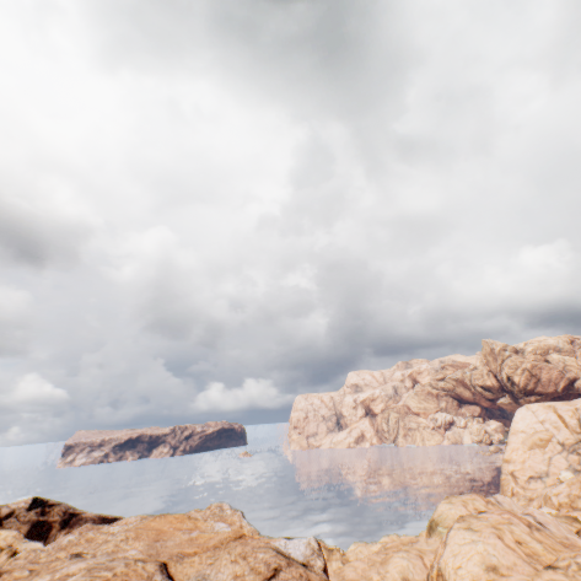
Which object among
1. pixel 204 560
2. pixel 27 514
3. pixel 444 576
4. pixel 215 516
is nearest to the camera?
pixel 444 576

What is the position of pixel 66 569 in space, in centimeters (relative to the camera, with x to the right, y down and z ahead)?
(-1924, 2412, 3673)

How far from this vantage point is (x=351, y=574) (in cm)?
4072

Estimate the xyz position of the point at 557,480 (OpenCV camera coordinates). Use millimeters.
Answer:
(53840, 37806, 77770)

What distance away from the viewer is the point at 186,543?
4176 cm

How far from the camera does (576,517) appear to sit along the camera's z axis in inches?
1831

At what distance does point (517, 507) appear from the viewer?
57156 millimetres

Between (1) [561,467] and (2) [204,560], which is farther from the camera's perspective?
(1) [561,467]

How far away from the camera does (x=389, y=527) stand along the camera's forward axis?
7507 cm

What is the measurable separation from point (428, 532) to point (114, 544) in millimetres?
37630

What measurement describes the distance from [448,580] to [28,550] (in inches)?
1882

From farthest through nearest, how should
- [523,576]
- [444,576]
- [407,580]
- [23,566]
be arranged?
[23,566] → [407,580] → [444,576] → [523,576]

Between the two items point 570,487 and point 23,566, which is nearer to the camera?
point 23,566

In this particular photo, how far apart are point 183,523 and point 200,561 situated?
46.3 ft

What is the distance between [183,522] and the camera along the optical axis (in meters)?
46.6

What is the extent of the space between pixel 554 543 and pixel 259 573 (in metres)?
23.0

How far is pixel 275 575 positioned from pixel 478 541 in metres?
15.4

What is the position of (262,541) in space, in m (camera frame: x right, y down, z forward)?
(-2.25, 21.92, 36.01)

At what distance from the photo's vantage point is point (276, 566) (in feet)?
104

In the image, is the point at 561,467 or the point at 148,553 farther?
the point at 561,467

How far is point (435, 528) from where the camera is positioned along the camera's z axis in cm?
5076

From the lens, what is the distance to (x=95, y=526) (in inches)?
2377

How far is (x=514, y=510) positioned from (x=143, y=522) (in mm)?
48624
